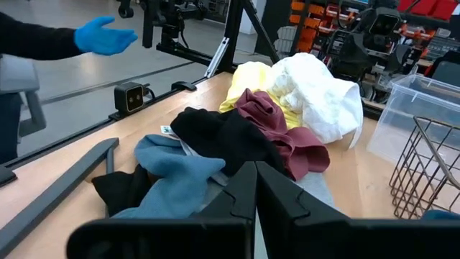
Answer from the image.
[request] Which half of the picture would contain the maroon cloth near x=304, y=153, right or left, after a flip that keeps the top and bottom edges where they are?
[reply] Left.
[request] In an unaltered print of this photo, which half, right or left, should you tell a friend to check for the white cloth near x=320, y=96?
[reply] Right.
[request] Which half of the photo, left or right, would you crop off to keep the white cloth near x=320, y=96?
[reply] Left.
